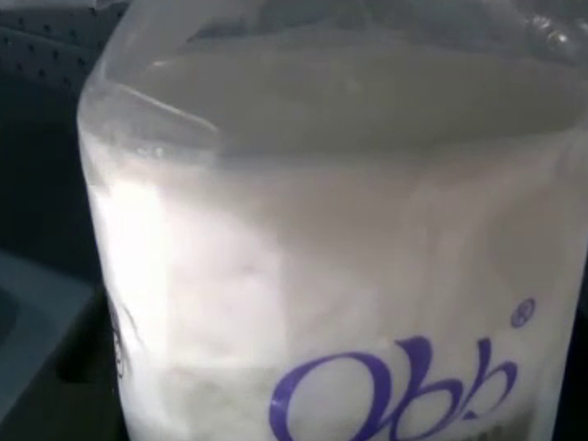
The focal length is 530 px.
1. Pixel column 77, row 28 closer than 600 millimeters to the lens? Answer yes or no.
yes
2. quick q: pixel column 33, row 65 under 200 millimeters from the cam? Answer yes or no.
no
3. Estimate how far from the lens pixel column 31, row 238 is.
around 358 millimeters
